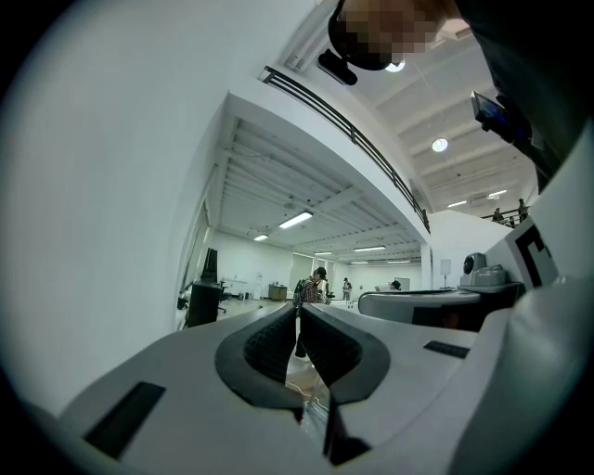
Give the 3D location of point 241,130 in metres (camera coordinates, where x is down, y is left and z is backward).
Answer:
(-1.245, 0.624, -1.355)

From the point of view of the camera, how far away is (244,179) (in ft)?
7.601

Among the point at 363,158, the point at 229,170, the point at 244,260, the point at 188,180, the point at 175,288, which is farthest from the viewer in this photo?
the point at 244,260

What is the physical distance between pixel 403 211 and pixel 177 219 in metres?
3.165

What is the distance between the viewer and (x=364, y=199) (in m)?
2.357

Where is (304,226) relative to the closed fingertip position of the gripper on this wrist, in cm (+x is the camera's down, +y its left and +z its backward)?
(-34.5, -28.5, -410.5)

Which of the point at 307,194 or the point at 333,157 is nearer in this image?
the point at 333,157

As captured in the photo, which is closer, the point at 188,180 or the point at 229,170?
the point at 188,180

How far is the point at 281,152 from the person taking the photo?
165.7 cm

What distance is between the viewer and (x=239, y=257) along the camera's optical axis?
17.459 feet

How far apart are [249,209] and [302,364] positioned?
3508 millimetres

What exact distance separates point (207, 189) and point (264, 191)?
1.158m

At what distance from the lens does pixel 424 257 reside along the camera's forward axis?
10.695 feet

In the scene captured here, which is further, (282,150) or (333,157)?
(282,150)

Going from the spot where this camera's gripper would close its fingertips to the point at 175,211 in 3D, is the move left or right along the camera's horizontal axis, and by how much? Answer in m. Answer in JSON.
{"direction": "left", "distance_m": 0.921}

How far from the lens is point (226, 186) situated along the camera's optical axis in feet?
8.557

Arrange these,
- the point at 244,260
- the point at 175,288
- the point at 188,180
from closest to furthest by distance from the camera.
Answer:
the point at 188,180, the point at 175,288, the point at 244,260

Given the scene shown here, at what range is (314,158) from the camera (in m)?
1.685

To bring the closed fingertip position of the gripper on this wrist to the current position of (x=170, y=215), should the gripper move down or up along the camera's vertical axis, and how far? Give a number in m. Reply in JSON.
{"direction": "up", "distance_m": 0.200}

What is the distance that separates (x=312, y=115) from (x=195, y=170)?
1249mm

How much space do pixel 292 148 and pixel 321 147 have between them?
1.630 feet

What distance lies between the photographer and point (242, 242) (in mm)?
5423

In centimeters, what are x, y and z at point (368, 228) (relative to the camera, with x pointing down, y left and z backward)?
(-21.5, -200.7, -361.4)

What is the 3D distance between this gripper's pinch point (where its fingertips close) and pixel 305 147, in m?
1.499

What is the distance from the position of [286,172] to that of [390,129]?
3549mm

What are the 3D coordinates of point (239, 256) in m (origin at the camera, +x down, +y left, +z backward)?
(0.798, 2.189, -5.323)

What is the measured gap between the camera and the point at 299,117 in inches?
42.50
